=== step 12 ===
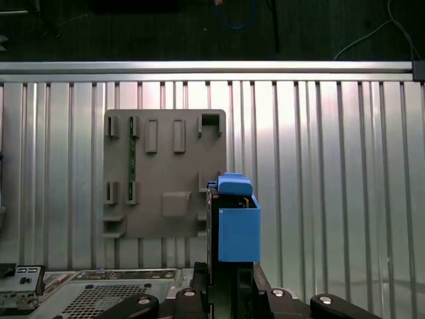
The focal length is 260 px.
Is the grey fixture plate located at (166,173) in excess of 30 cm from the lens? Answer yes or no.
Yes
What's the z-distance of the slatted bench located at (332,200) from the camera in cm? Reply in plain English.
The camera depth at the slatted bench located at (332,200) is 46.1 cm.
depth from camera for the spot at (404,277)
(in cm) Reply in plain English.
The camera is separated from the spot at (404,277) by 46.0 cm.
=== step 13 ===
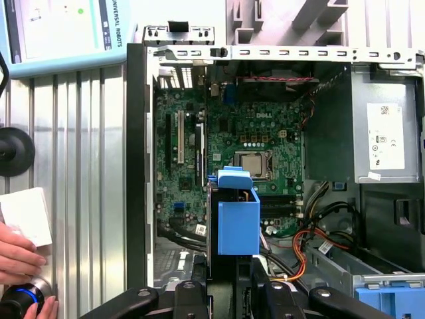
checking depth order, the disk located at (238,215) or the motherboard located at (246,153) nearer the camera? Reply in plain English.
Comparing how far the disk located at (238,215) and the motherboard located at (246,153) are from the camera, the nearer is the disk.
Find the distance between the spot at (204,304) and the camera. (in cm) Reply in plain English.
The spot at (204,304) is at a depth of 9.2 cm.
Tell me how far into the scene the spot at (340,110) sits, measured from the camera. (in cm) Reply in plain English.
The distance between the lens and the spot at (340,110) is 33.1 cm.
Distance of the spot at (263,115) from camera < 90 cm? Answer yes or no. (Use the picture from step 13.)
Yes
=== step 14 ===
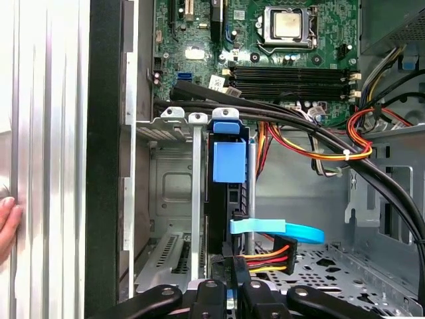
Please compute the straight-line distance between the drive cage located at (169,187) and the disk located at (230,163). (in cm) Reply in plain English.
The distance separating the drive cage located at (169,187) and the disk located at (230,163) is roughly 16.8 cm.
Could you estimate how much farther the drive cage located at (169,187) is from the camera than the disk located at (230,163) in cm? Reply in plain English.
Along the depth axis, the drive cage located at (169,187) lies beyond the disk located at (230,163) by 15.2 cm.
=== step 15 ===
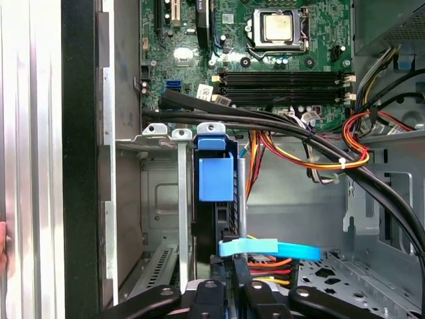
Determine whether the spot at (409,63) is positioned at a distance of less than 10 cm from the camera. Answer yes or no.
No
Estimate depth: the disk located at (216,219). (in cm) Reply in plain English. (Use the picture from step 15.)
The camera's distance to the disk located at (216,219) comes out to 16.5 cm.
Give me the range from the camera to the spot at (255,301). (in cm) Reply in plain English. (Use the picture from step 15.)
Along the camera's viewing axis, the spot at (255,301) is 9.4 cm out.
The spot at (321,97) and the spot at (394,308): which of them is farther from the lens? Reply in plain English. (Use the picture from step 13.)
Between the spot at (394,308) and the spot at (321,97), the one that lies farther from the camera is the spot at (321,97).
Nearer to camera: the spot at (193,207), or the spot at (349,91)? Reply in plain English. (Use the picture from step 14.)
Of the two, the spot at (193,207) and the spot at (349,91), the one nearest the camera is the spot at (193,207).
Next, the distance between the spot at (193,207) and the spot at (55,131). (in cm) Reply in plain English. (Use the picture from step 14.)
The 3D distance between the spot at (193,207) and the spot at (55,131) comes to 24.5 cm.
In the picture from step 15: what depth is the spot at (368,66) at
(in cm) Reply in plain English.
The estimated depth of the spot at (368,66) from the camera is 31.4 cm.
